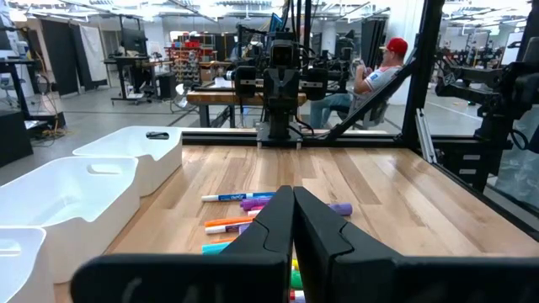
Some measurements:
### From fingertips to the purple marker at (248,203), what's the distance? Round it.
35 cm

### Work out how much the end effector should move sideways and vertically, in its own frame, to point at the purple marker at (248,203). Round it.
left: 5 cm and down: 18 cm

